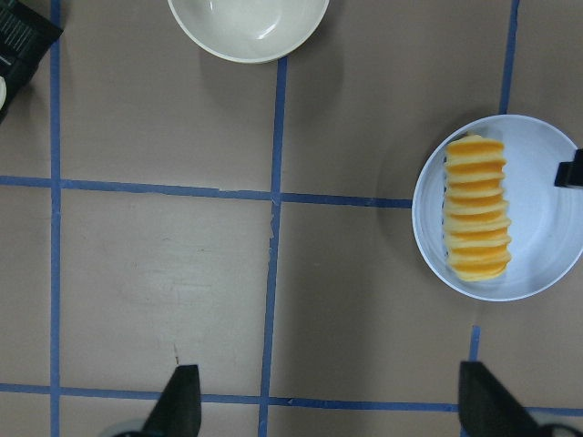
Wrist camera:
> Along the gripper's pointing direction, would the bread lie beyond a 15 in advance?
No
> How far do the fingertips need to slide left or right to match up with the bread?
Right by 6.8 in
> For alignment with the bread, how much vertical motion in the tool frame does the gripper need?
Up by 0.9 in
